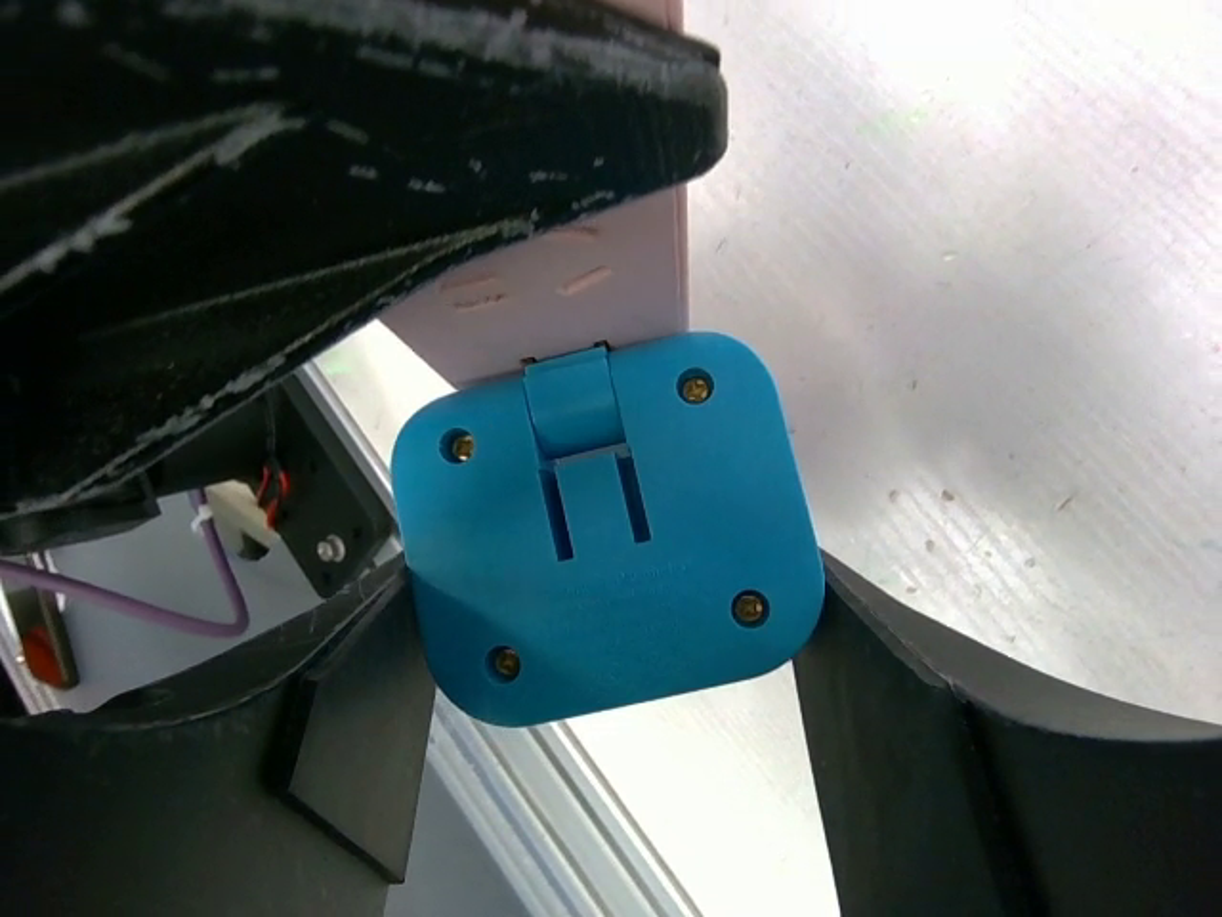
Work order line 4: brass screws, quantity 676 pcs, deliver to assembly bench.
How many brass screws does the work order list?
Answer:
676 pcs
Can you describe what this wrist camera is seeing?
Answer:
A blue plastic piece with rounded corners and four brass-coloured screws sits between dark gripper fingers, next to a pale pink part. Behind it is a shiny, scuffed, light-coloured surface. On the left there are metal rails, a purple cable and some red wires.
Report the depth value at the object at (x=602, y=535). Report lengths in cm. Round it.
Answer:
About 12 cm
Would the object at (x=602, y=535) go between two walls 4 cm apart? Answer yes or no.
Answer:
No
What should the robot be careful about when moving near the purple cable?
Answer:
Keep the gripper clear of the cable so that it doesn't snag or pull it.
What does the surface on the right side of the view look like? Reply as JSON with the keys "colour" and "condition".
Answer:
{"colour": "silvery white", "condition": "scuffed and speckled"}
